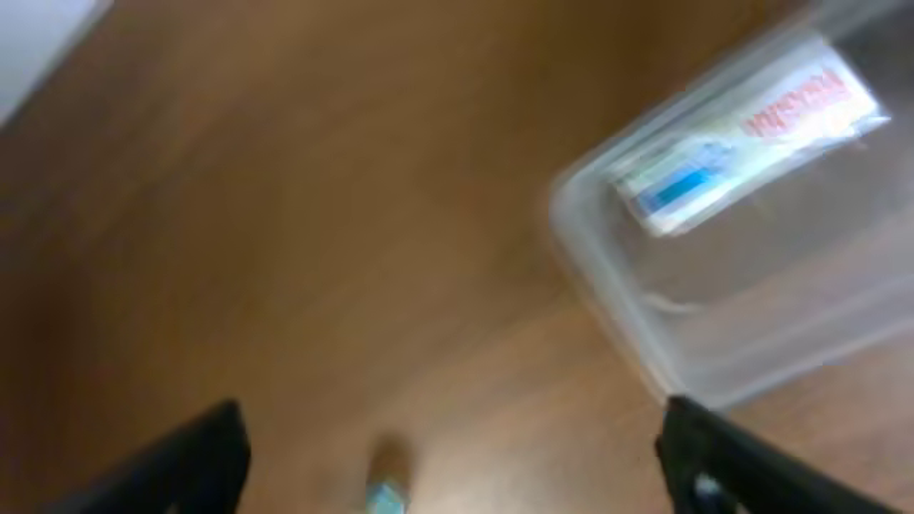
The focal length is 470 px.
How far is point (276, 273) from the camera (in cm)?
40.5
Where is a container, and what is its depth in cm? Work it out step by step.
Position in the image: (629, 321)
Opposite edges: (708, 73), (865, 346)
Apparent span = sqrt((865 - 708)^2 + (346 - 73)^2) = 315 px
Actual span: about 20.0 cm
Distance from the camera = focal length * actual span / apparent span = 470 * 20.0 / 315 = 29.8 cm
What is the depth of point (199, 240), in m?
0.42
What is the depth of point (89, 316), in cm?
47.5
